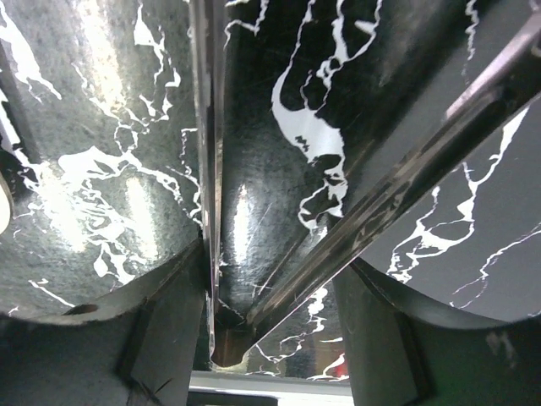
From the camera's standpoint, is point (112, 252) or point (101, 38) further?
point (112, 252)

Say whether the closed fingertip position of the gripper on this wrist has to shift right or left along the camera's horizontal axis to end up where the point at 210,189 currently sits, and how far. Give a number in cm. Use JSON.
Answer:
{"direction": "left", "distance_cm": 2.3}

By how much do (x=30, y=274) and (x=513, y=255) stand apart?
24.0 cm

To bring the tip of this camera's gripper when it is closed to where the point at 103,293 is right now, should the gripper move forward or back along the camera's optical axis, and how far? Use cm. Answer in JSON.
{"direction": "forward", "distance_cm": 3.5}

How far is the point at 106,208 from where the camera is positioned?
136mm

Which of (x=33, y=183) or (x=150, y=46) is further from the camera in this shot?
(x=33, y=183)

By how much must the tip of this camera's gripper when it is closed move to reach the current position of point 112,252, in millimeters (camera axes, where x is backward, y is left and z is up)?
(-8, 75, -2)

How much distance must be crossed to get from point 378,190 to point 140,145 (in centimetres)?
8.6

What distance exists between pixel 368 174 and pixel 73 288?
168 millimetres

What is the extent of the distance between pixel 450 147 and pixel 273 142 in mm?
55

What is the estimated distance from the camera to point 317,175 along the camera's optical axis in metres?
0.120

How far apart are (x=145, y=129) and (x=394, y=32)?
0.262ft

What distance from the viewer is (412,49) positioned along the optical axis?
0.088 m

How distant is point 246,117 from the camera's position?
0.105 metres

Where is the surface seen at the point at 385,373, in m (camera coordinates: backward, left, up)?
(-0.075, -0.025, -0.038)

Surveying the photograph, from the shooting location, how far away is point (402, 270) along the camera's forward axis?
0.527ft

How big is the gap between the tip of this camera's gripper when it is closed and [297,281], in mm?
26

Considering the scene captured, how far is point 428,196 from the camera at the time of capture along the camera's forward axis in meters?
0.126

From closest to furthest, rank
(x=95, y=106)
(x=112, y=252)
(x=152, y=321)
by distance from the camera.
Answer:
(x=152, y=321), (x=95, y=106), (x=112, y=252)

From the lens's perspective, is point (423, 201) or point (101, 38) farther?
point (423, 201)

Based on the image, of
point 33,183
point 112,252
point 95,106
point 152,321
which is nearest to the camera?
point 152,321

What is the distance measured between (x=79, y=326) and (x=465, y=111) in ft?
0.362

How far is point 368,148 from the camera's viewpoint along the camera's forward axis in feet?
0.366

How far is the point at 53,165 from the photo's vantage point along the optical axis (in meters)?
0.120

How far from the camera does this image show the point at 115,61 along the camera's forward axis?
93 millimetres

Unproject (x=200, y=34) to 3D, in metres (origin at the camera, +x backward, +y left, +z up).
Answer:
(-0.087, 0.019, 0.046)

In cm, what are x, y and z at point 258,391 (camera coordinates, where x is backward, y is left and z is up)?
(-30.5, 1.4, -17.1)
